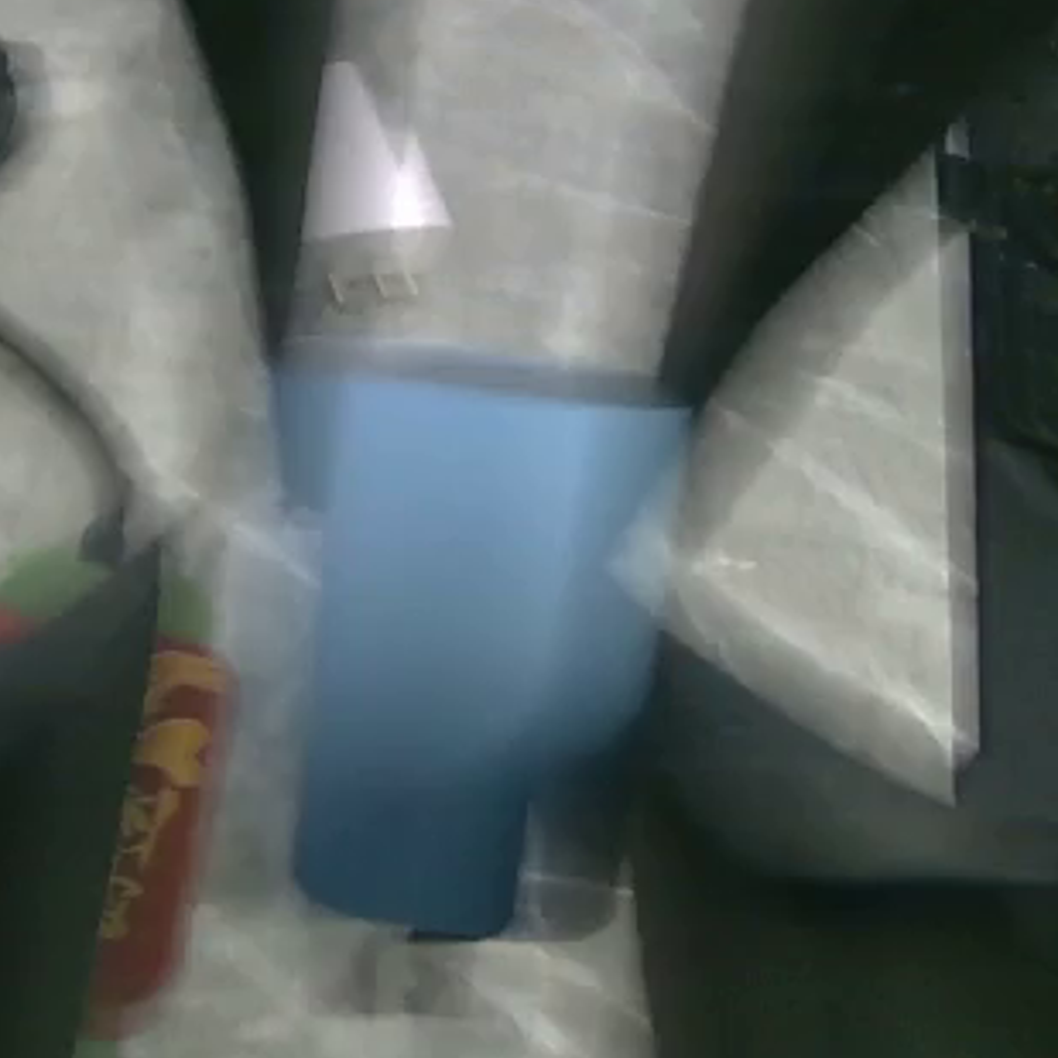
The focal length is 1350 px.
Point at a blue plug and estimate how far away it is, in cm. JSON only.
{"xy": [460, 628], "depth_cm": 10.0}
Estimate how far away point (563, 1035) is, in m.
0.300
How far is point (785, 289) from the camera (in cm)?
9.4
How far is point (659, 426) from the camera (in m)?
0.102
